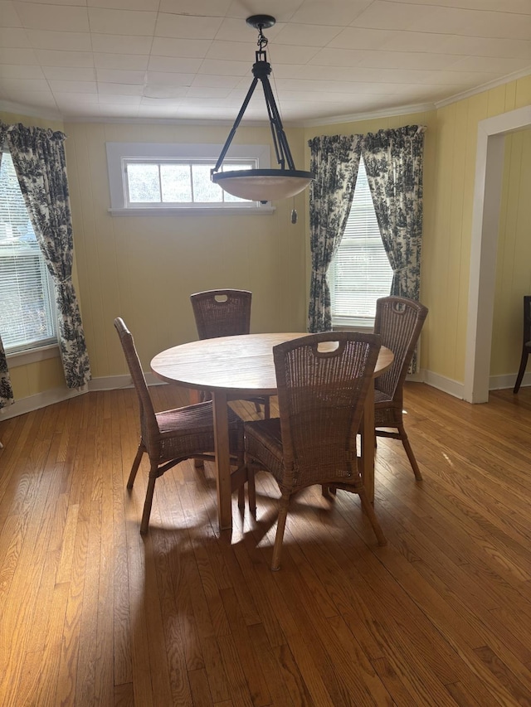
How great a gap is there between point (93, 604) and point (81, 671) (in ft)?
1.13

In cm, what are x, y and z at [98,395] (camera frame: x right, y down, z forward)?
(-152, 39, 496)

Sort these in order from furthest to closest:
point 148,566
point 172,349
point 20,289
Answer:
point 20,289
point 172,349
point 148,566

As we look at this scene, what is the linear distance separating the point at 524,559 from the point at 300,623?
1050mm

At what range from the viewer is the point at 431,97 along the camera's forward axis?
436 cm

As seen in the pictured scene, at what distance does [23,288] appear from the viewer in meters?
4.54

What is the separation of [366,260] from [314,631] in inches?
150

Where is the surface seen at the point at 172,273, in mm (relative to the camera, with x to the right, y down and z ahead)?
(-869, -756, 5113)

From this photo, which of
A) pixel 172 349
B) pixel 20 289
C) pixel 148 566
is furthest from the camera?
pixel 20 289

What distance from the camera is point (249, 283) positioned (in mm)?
5289

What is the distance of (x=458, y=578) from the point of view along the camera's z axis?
7.32 ft

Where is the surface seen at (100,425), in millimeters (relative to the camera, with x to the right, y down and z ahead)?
(-1260, 552, 4168)

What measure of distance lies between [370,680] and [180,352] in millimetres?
1946

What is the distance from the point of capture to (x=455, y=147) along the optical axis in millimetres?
4441

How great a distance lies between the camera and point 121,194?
16.1 feet

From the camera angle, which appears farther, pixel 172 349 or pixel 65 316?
pixel 65 316

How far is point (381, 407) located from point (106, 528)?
5.09ft

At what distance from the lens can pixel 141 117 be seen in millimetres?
4711

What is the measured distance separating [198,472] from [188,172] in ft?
9.70

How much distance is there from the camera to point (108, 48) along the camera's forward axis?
295 centimetres

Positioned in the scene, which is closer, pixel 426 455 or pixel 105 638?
pixel 105 638

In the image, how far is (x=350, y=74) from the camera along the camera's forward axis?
360 cm

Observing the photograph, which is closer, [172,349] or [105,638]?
[105,638]
